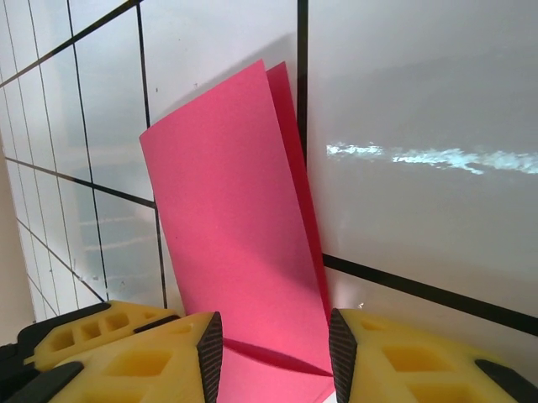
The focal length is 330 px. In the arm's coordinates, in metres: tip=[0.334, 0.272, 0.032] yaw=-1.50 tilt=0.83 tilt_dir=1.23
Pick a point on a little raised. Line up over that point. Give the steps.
Little raised: pixel (235, 227)
Going straight down, the gripper lands at: (317, 305)
Offset right in the picture ≈ -0.040 m
Offset up in the picture ≈ 0.020 m
Picture right, in the arm's axes = (cos(yaw), sin(yaw)) = (cos(-1.50), sin(-1.50)) = (0.071, -0.997)
Picture up, in the arm's axes = (-sin(yaw), cos(yaw)) = (0.997, 0.071)
Move = offset right × picture right + offset up × picture up = -0.040 × (0.071, -0.997) + 0.020 × (0.997, 0.071) = (0.017, 0.041) m
Goal = tip + move = (0.334, 0.272) + (0.017, 0.041) = (0.351, 0.313) m
Distance to move = √(0.017² + 0.041²) = 0.044 m
Lined up before the move (within 0.02 m)? 0.044 ≥ 0.02, so no
